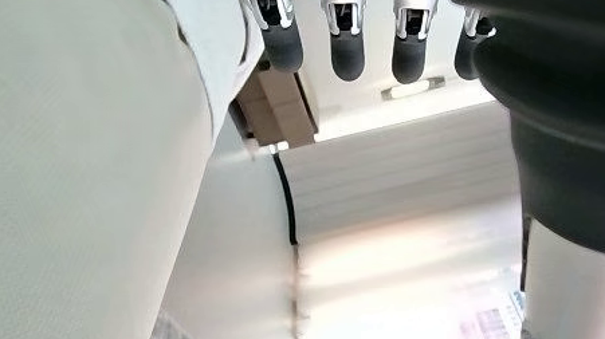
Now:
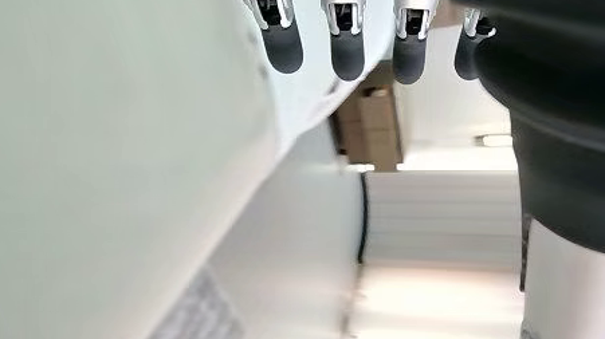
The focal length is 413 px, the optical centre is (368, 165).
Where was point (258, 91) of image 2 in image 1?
[184, 60]
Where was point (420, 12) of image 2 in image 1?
on the gripper
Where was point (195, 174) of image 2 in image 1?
[143, 165]
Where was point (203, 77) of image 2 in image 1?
[120, 41]
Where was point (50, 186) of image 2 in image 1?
out of view
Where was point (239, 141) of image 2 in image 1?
[177, 120]
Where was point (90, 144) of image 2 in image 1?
[10, 136]
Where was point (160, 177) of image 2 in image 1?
[107, 172]
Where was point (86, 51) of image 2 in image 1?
out of view
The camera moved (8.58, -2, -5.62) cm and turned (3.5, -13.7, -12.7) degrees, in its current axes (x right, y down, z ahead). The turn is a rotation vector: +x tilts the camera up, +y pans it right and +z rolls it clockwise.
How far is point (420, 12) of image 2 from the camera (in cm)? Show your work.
In image 1: it moves with the camera, so can't triangulate
Depth ≈ 14.8 cm
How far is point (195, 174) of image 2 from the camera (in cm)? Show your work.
In image 1: (143, 165)
Lens distortion: small
With the camera's turn undone = (143, 165) rotated by (-3.5, 13.7, 12.7) degrees = (260, 154)
Parallax in x = 260 - 195 = 65 px
Pixels from centre = 260 - 368 = -108 px
Depth = (focal length * move right - pixels from centre * move ahead) / parallax = (413 * 8.58 - (-108) * (-5.62)) / 65 = (3543.54 - 606.96) / 65 = 2936.58 / 65 = 45.2 cm
